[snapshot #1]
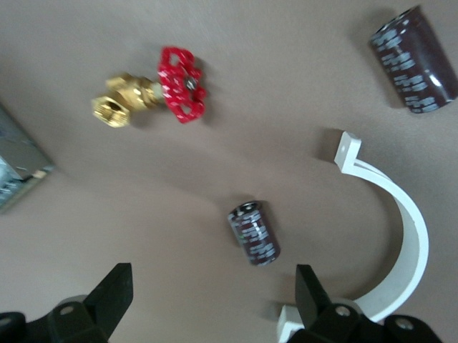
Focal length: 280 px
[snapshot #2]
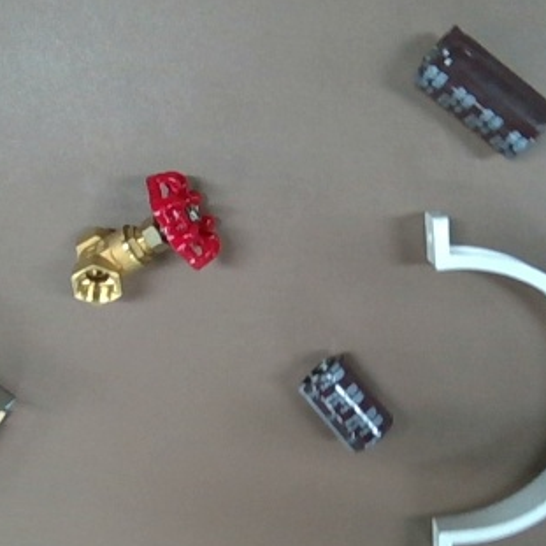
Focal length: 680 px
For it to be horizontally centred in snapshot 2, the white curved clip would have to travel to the left.
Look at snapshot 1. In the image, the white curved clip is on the right.
